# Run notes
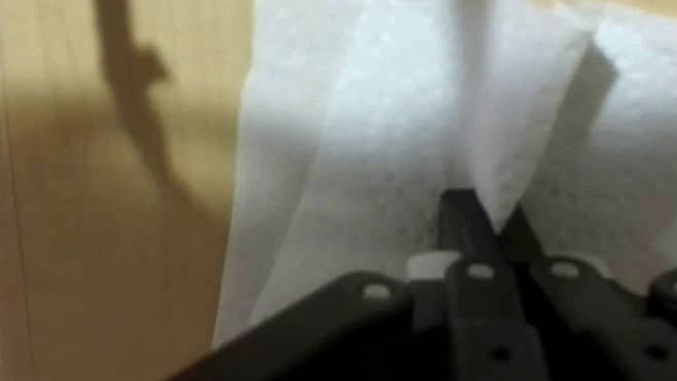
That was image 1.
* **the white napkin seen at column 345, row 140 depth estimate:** 7.1 inches
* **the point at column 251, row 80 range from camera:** 7.2 inches
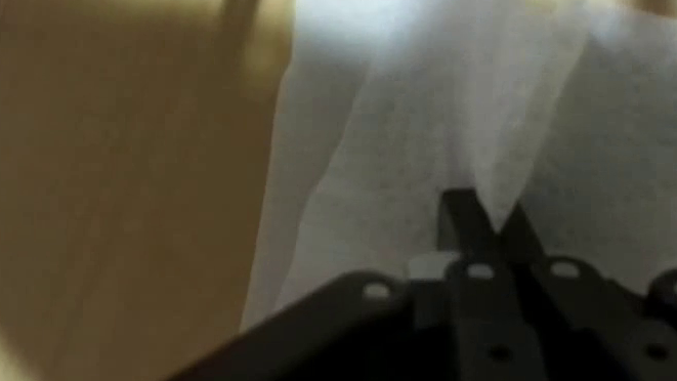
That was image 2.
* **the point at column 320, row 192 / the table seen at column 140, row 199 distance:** 2.9 inches
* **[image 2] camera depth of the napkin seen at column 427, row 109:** 7.0 inches
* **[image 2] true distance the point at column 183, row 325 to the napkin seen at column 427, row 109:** 4.3 inches
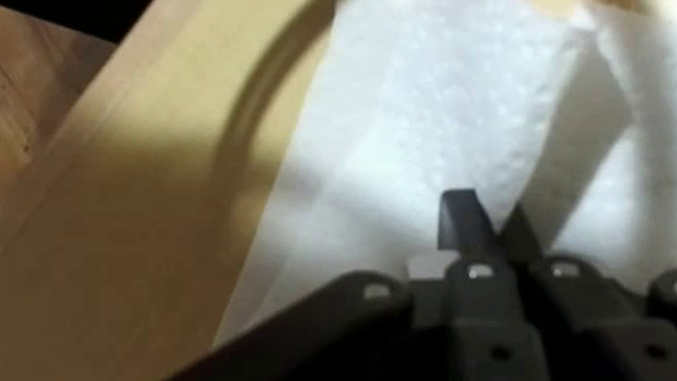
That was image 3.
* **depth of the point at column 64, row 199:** 10.5 inches
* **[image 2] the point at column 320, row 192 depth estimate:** 7.6 inches
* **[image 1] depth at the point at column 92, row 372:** 8.8 inches
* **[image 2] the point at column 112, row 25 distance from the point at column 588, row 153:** 6.0 inches
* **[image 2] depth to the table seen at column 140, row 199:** 9.4 inches
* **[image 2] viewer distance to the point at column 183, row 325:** 9.3 inches
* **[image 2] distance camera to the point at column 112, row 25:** 9.3 inches
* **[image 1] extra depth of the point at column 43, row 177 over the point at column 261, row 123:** 1.1 inches
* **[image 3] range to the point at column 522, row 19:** 6.2 inches
